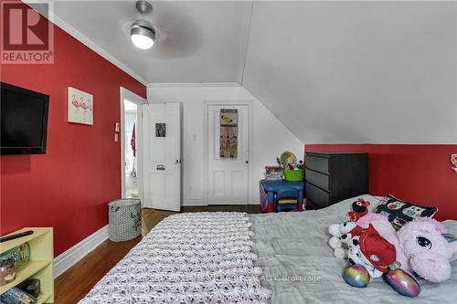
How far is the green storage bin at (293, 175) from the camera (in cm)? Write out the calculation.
Edge pixels: (283, 175), (304, 175)
True size ≈ 34.6 cm
Size in pixels = 304 - 283 = 21 px
Focal length ≈ 220 px
Distance from the camera = focal length × true size / size in pixels = 220 × 34.6 / 21 = 362.5 cm
